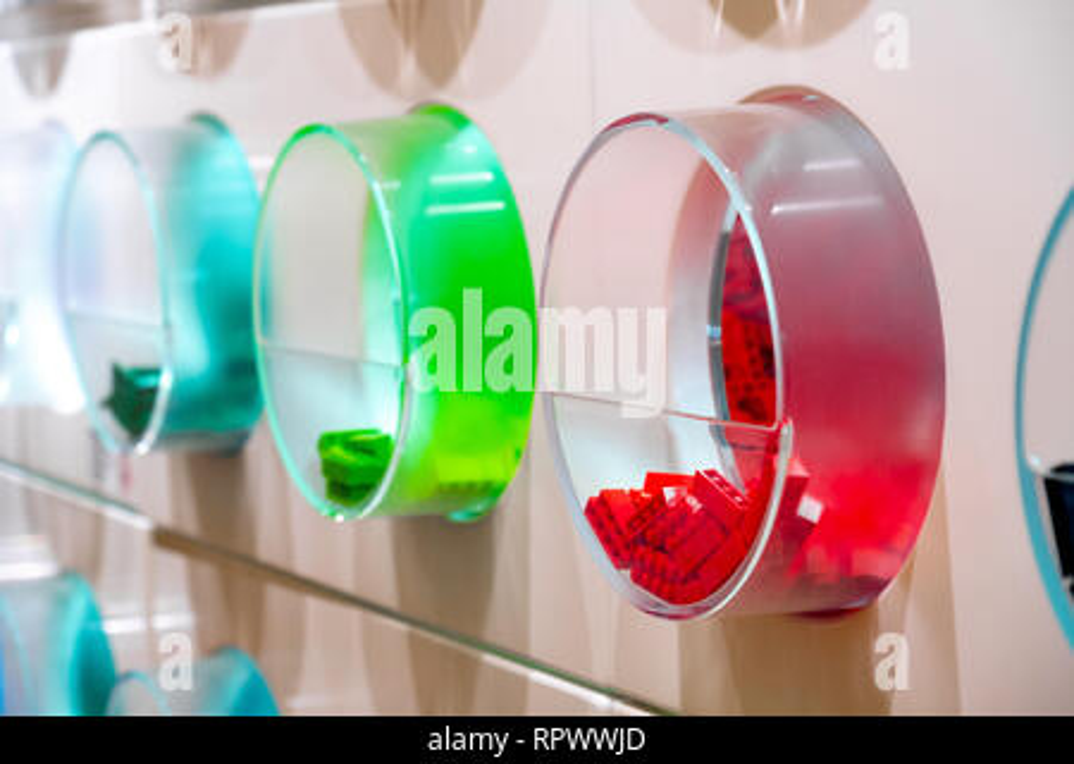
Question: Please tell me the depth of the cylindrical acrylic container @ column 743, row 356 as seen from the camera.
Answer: 1.46 m.

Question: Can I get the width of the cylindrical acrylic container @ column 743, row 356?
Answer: 0.30 m.

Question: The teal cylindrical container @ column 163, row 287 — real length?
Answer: 0.28 m.

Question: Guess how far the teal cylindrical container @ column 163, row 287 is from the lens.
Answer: 1.95 m.

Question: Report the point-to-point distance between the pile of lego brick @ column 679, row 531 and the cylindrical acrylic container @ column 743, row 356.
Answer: 0.16 m.

